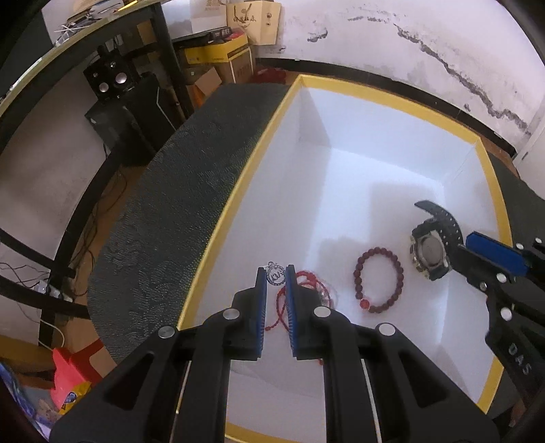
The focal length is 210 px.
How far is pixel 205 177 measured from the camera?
0.265m

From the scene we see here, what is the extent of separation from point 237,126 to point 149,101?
652 mm

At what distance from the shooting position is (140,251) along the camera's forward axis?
0.732 feet

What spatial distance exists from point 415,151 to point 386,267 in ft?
0.506

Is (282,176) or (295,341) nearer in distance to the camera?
(295,341)

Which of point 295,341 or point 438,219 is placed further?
point 438,219

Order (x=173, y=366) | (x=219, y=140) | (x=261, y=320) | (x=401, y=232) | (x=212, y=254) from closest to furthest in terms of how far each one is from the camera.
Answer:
(x=173, y=366)
(x=261, y=320)
(x=212, y=254)
(x=401, y=232)
(x=219, y=140)

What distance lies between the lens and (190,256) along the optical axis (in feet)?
0.716

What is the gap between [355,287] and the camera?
19.0 centimetres

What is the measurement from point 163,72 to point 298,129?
2.547 feet

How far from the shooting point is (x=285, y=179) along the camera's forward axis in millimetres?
247

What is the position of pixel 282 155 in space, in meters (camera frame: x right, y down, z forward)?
(0.009, -0.066, 0.205)

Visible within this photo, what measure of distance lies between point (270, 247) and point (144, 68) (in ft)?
3.180

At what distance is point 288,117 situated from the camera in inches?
7.36

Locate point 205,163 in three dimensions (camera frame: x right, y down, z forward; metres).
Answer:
(-0.096, -0.080, 0.277)

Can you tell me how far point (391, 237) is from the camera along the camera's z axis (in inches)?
8.26

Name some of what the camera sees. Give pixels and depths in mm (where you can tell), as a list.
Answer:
- dark red bead bracelet (378, 279)
- black watch (431, 246): 176 mm
- dark textured tabletop (177, 204): 249 mm
- small silver pendant (275, 274)
- red cord bracelet (307, 275)

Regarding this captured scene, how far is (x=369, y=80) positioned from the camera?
1.123 meters
